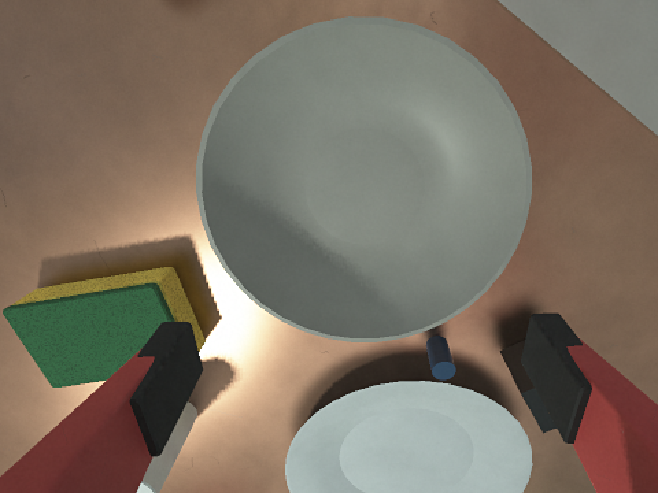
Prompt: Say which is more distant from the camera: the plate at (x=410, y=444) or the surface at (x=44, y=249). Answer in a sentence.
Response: Of the plate at (x=410, y=444) and the surface at (x=44, y=249), the one sitting further away is the plate at (x=410, y=444).

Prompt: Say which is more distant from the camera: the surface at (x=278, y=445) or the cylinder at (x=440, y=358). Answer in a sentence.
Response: Of the surface at (x=278, y=445) and the cylinder at (x=440, y=358), the one sitting further away is the surface at (x=278, y=445).

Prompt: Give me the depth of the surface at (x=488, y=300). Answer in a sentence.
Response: From the viewpoint of this photo, the surface at (x=488, y=300) is 273 mm away.

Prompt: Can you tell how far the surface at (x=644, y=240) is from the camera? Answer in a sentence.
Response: The distance from the camera to the surface at (x=644, y=240) is 243 mm.

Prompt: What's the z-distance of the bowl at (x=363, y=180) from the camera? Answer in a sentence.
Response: The estimated depth of the bowl at (x=363, y=180) from the camera is 241 mm.

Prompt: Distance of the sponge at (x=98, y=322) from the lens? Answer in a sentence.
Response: The sponge at (x=98, y=322) has a depth from the camera of 272 mm.

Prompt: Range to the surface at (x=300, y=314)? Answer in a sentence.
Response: The surface at (x=300, y=314) appears at a camera distance of 250 mm.

